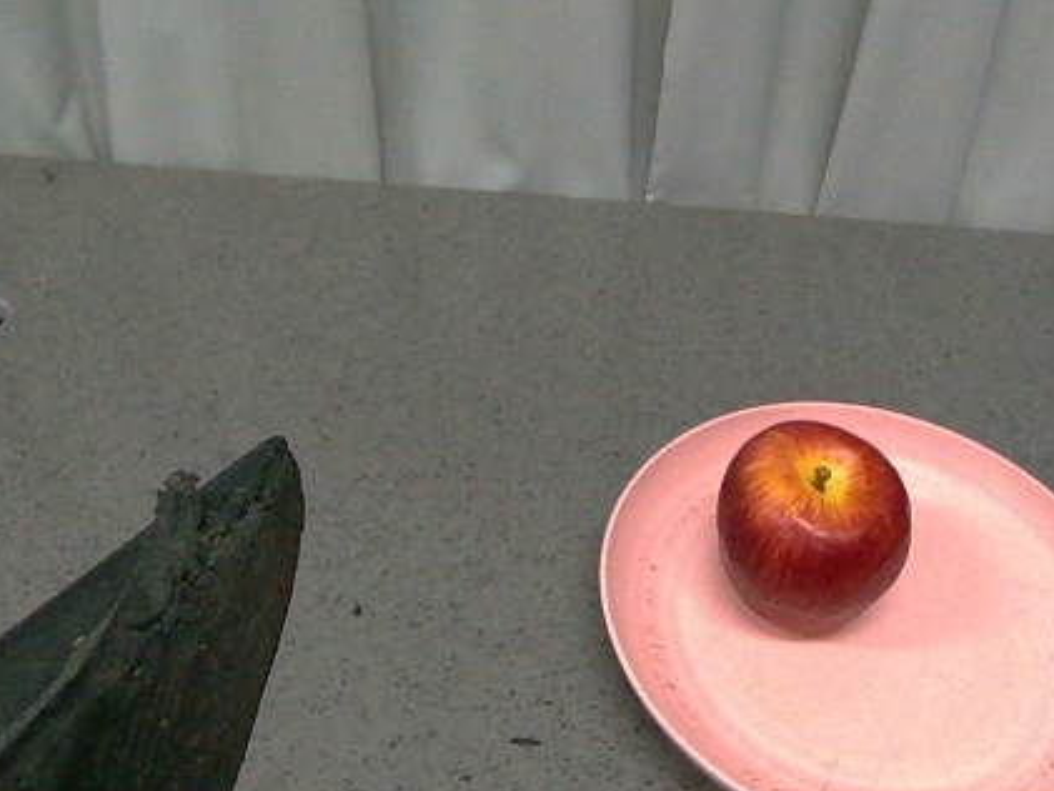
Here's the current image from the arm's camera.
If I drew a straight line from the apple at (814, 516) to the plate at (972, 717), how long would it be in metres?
The apple at (814, 516) and the plate at (972, 717) sit about 0.103 meters from each other.

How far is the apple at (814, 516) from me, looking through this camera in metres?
The distance from the camera to the apple at (814, 516) is 0.389 meters.

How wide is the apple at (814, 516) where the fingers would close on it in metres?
For the apple at (814, 516), the width is 0.079 meters.

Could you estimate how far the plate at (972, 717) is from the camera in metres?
The distance between the lens and the plate at (972, 717) is 0.394 meters.

